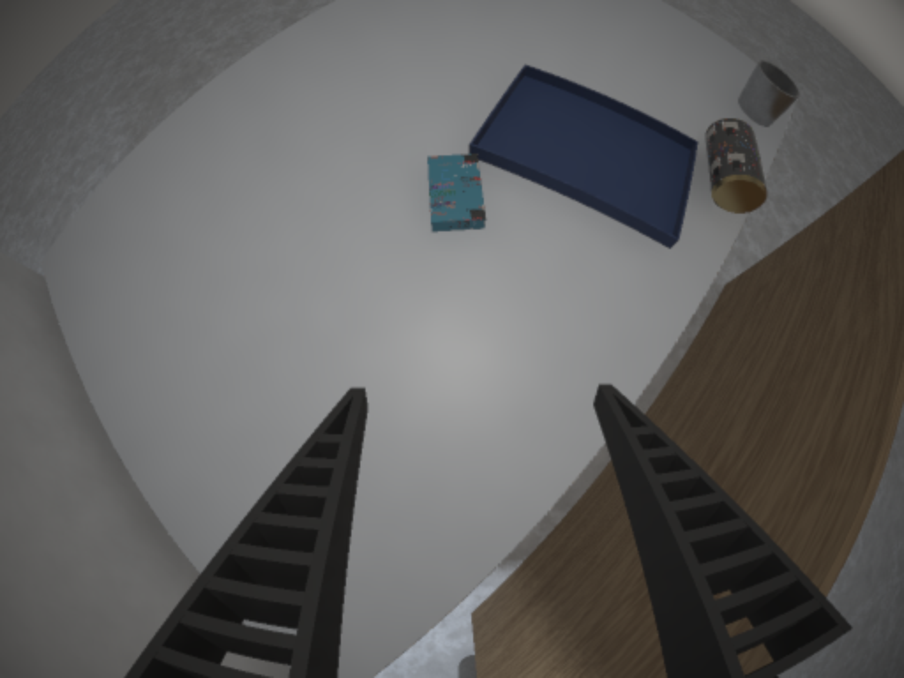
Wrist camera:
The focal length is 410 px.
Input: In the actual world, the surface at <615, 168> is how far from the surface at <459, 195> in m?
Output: Roughly 0.20 m
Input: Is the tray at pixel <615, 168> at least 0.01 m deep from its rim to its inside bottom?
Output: Yes
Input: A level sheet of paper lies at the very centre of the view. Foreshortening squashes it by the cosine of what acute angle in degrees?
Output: Roughly 15 degrees
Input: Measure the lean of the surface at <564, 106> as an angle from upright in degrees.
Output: Roughly 90 degrees
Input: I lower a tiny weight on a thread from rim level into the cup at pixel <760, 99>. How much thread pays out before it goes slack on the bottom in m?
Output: Roughly 0.08 m
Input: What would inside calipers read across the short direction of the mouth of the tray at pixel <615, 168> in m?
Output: Roughly 0.17 m
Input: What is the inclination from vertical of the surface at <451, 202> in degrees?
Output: Roughly 90 degrees
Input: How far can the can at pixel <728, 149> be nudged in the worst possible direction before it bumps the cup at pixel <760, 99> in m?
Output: Roughly 0.13 m
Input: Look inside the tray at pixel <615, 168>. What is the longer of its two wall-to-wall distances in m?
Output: Roughly 0.25 m
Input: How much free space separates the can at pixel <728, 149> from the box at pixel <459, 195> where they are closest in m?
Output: Roughly 0.28 m
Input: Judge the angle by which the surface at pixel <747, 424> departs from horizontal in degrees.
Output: Roughly 90 degrees
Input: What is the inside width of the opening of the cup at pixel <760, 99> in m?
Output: Roughly 0.08 m
